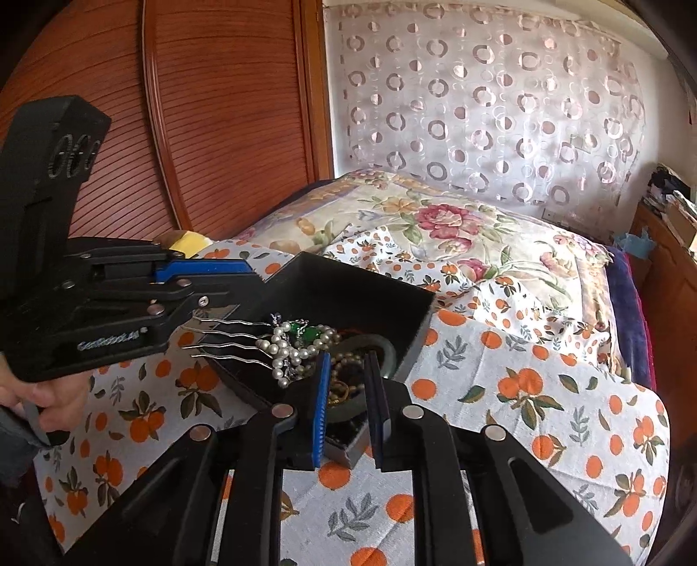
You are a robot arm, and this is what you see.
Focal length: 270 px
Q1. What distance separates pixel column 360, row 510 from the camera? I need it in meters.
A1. 0.127 meters

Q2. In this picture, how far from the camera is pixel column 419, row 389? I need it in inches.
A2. 7.6 inches

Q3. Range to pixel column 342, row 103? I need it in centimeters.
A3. 178.8 centimeters

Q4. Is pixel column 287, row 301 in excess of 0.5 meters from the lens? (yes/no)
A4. no

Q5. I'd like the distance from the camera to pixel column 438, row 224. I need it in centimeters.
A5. 94.9 centimeters

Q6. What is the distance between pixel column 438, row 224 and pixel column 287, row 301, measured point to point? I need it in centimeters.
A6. 85.9 centimeters

